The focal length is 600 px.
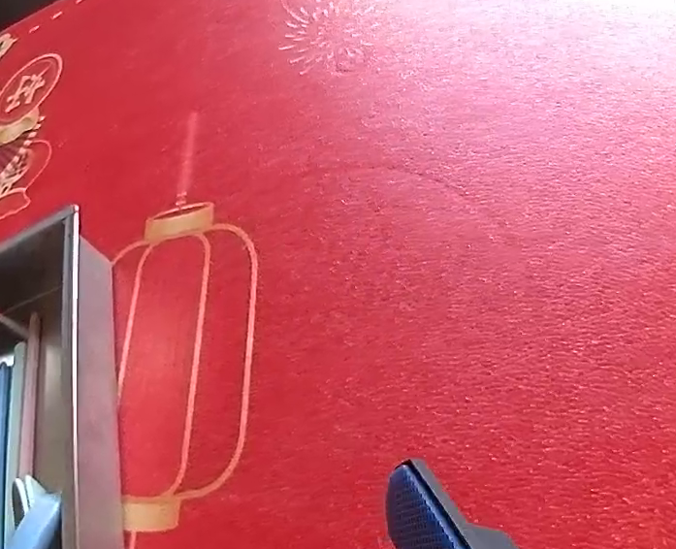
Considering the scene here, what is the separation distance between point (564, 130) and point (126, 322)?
22.1 centimetres

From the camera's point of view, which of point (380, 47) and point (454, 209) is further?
point (380, 47)

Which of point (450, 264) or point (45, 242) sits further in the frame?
point (45, 242)

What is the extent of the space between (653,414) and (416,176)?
0.457 feet

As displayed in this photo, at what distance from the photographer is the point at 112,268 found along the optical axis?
0.289 m

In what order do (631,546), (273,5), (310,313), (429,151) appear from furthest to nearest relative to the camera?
1. (273,5)
2. (429,151)
3. (310,313)
4. (631,546)

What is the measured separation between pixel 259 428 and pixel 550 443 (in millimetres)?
109

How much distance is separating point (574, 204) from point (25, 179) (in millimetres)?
328

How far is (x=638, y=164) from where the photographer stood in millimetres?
232

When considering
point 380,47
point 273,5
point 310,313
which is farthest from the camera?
point 273,5

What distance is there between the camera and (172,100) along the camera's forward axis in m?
0.344

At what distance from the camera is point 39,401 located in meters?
0.258

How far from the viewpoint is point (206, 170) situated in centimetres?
30.3

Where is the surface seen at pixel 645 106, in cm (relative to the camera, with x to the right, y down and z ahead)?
(14.7, -7.7, 24.4)

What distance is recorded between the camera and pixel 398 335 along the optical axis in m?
0.227

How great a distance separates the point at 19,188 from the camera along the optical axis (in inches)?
13.96

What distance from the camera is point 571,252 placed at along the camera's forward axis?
0.728 ft

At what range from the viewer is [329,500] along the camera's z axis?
0.201 meters

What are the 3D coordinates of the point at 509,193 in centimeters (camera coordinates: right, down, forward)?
(7.3, -3.4, 24.3)

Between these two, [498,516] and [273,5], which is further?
[273,5]

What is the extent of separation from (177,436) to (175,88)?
0.726 feet

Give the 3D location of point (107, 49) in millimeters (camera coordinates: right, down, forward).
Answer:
(-164, -173, 406)

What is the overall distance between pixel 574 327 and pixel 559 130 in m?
0.093
